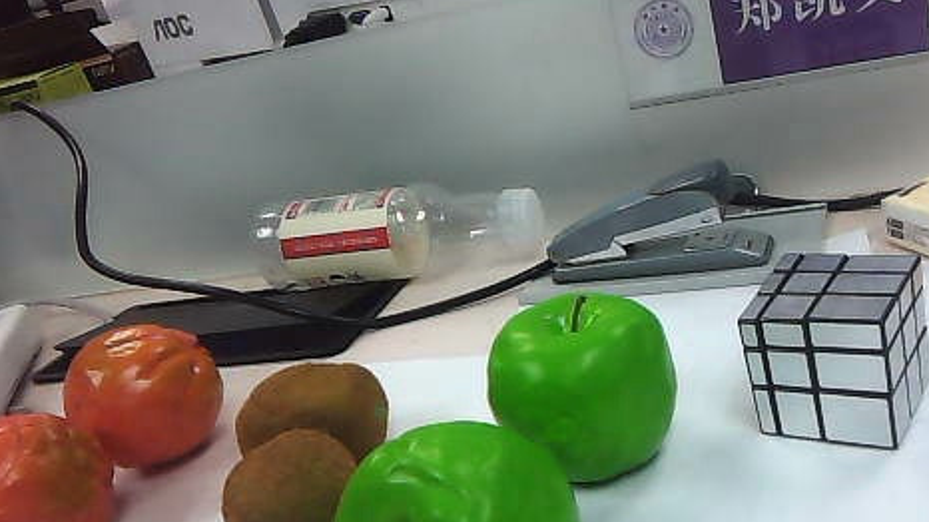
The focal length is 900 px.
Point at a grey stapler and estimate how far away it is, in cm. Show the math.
Location: (692, 222)
Edge pixels: (564, 229), (823, 207)
Size in pixels = √((823 − 564)² + (229 − 207)²) = 260 px
Physical size ≈ 16.0 cm
Distance = focal length × physical size ÷ size in pixels = 900 × 16.0 ÷ 260 = 55.4 cm
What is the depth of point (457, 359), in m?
0.52
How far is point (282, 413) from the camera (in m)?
0.42
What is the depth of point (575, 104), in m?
0.59
